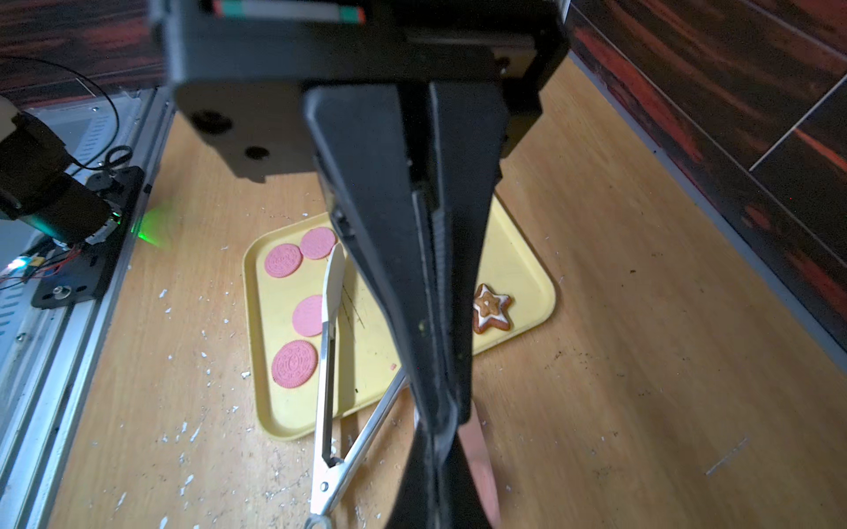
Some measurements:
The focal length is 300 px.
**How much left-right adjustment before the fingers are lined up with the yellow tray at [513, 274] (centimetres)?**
9.1 cm to the right

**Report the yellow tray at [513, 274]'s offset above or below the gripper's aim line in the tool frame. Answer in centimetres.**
7.1 cm down

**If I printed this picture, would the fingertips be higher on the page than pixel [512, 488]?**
yes

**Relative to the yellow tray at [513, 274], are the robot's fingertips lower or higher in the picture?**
lower

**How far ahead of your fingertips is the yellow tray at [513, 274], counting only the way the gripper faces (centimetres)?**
22.8 cm

